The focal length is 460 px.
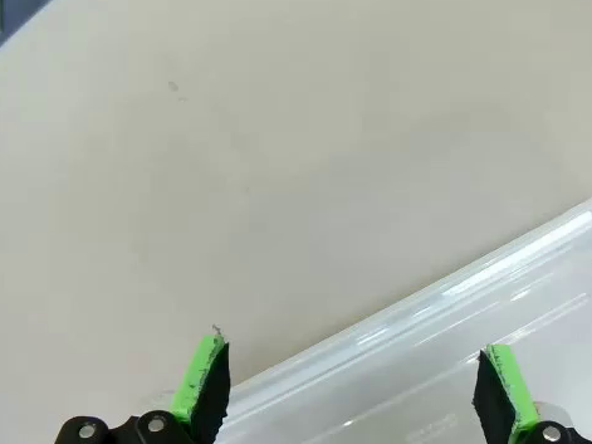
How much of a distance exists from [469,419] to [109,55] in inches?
13.51

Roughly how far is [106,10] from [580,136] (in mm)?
355

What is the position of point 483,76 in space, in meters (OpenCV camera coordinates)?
(0.110, -0.088, 0.247)

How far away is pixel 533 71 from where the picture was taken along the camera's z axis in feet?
0.789

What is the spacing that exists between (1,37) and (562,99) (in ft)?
6.655

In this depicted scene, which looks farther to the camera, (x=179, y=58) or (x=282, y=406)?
(x=179, y=58)

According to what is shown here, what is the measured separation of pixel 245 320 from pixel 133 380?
0.287ft

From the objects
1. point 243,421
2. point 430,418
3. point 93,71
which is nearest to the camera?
point 430,418

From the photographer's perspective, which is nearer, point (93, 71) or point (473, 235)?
point (473, 235)

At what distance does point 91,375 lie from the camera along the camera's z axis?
0.273 metres

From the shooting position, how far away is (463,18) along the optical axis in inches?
10.05

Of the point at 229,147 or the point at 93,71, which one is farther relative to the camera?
the point at 93,71

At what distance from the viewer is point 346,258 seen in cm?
24.8

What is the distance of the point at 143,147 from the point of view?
0.948ft

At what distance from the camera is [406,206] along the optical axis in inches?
9.65

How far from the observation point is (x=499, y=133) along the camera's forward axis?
24.0 centimetres

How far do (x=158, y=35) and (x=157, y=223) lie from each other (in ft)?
0.453

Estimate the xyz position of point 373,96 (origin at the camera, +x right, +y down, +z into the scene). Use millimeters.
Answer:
(45, -74, 260)

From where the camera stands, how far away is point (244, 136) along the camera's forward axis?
27.3 cm

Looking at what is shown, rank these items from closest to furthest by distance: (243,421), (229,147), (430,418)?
(430,418) → (243,421) → (229,147)

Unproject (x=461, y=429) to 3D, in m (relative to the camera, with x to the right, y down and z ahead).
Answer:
(0.089, 0.113, 0.219)

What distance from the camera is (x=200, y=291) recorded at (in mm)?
264

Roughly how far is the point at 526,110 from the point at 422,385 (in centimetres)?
16.9
